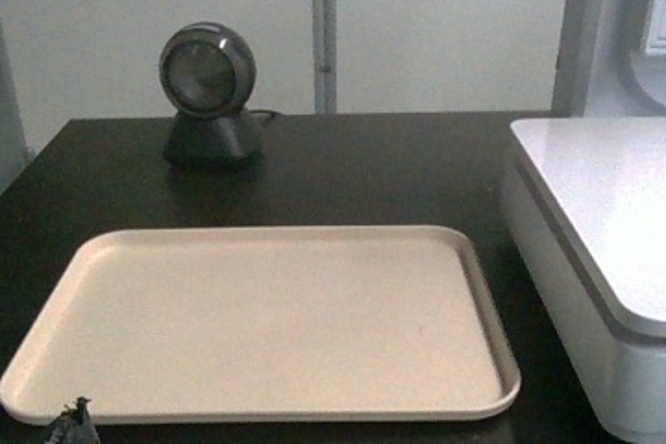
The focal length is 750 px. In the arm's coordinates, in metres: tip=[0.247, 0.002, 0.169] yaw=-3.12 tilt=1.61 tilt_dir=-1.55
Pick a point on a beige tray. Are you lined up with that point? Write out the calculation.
Beige tray: at (276, 319)
Going straight down, the gripper lands: below the picture
Gap right in the picture ≈ -0.044 m
Gap up in the picture ≈ 0.349 m
Picture right, in the arm's axes = (cos(yaw), sin(yaw)) = (cos(-3.12), sin(-3.12)) = (-1.000, -0.022)
Picture up, in the arm's axes = (-sin(yaw), cos(yaw)) = (0.022, -1.000)
Move = gap right × picture right + gap up × picture up = -0.044 × (-1.000, -0.022) + 0.349 × (0.022, -1.000) = (0.052, -0.348) m
New position = tip + move = (0.247, 0.002) + (0.052, -0.348) = (0.299, -0.346) m
Distance to move = √(0.052² + (-0.348)²) = 0.352 m
Lined up (within 0.02 m)? 0.352 ≥ 0.02, so no
